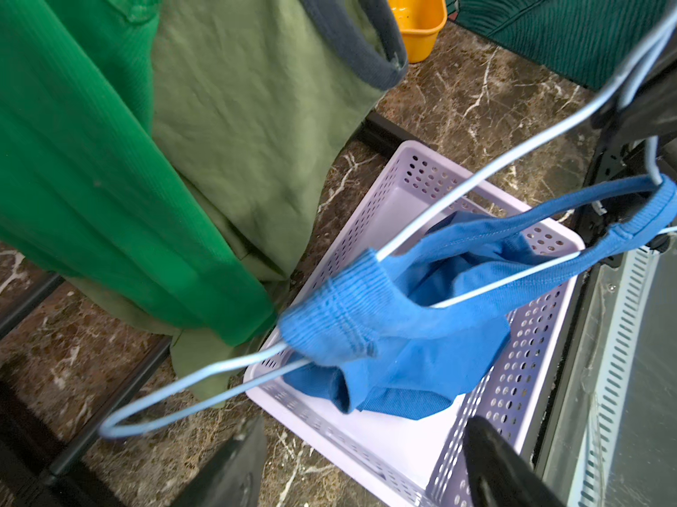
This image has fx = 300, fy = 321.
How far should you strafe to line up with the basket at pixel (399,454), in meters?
right: 0.045
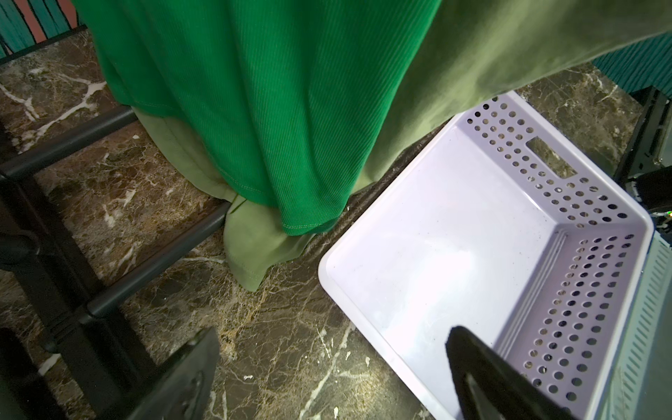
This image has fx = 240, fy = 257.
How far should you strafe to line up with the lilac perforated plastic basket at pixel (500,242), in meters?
right: 0.241
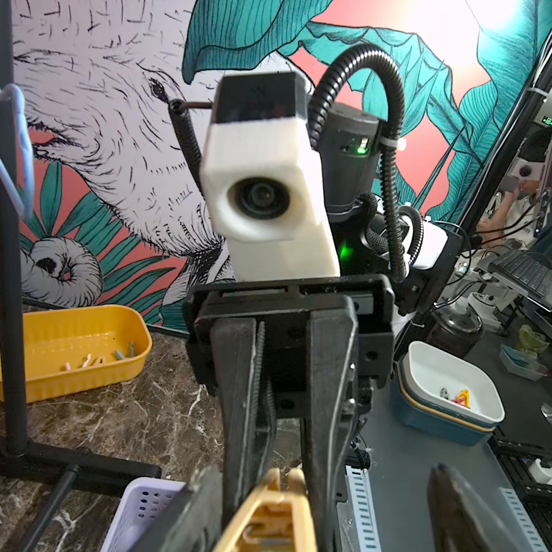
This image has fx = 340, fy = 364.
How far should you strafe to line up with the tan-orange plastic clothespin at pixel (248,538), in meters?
left: 0.019
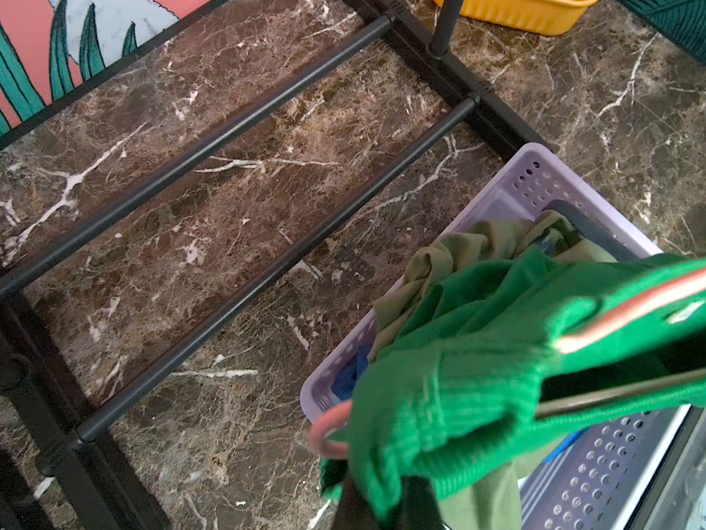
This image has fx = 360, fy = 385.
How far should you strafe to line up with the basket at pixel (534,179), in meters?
right: 0.176
